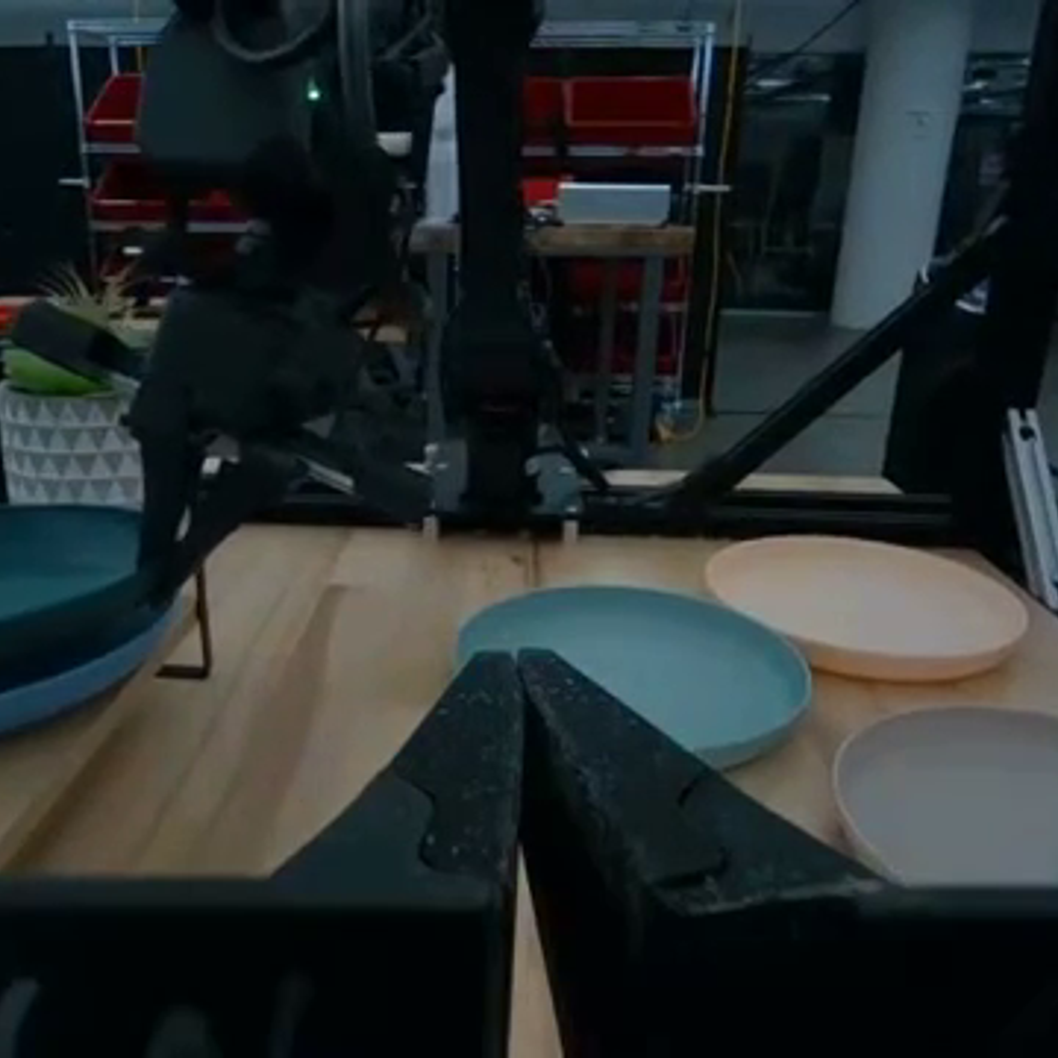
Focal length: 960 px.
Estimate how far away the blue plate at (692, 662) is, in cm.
56.1
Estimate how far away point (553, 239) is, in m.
2.770
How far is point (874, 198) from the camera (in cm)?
464.8
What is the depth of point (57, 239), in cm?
426.2
